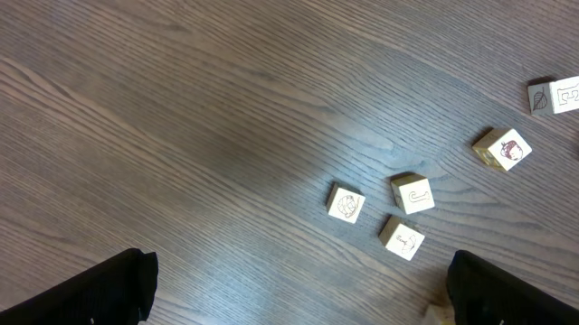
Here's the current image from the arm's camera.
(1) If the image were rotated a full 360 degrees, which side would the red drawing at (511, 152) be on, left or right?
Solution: right
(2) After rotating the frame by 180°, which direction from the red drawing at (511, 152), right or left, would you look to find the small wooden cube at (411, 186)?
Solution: right
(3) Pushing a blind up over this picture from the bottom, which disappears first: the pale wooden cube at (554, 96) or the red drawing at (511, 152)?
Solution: the red drawing
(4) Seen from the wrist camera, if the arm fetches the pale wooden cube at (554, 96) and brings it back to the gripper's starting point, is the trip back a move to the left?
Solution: yes
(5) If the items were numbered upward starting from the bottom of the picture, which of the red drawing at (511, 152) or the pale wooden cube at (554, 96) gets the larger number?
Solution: the pale wooden cube
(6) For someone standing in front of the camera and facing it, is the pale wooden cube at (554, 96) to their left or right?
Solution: left
